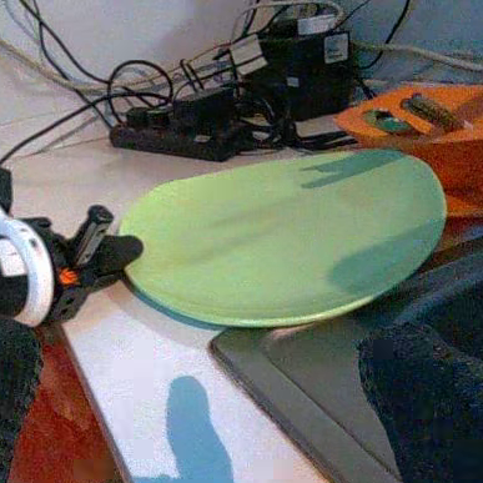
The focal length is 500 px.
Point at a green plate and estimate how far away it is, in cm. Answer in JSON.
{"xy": [282, 242], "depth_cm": 35.5}
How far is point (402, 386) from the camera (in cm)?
8.8
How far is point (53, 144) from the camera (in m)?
0.795
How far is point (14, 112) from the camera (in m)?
0.756
